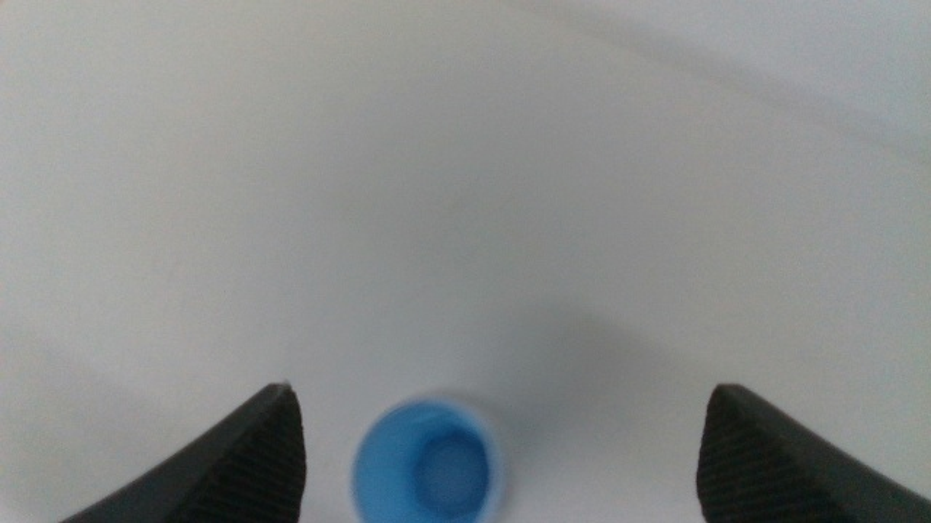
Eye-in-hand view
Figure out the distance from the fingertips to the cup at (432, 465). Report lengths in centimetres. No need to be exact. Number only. 26
